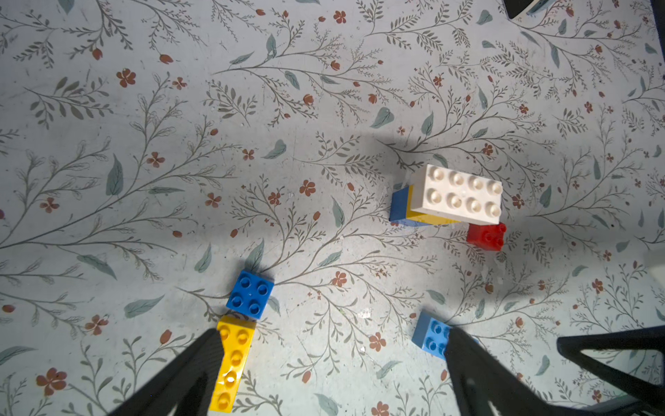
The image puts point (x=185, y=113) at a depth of 23.0cm.
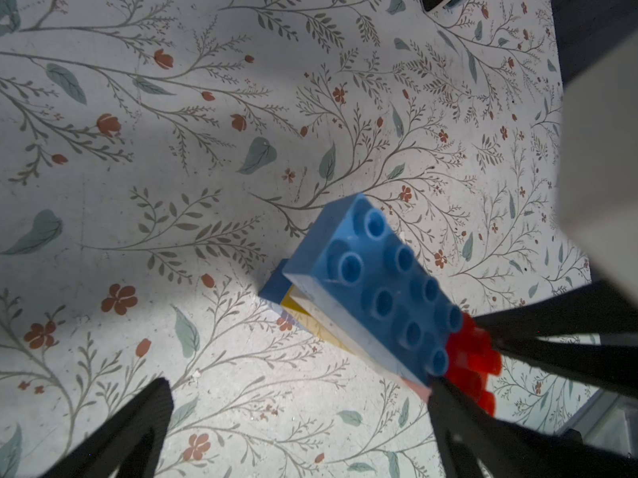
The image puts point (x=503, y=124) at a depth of 37.4cm.
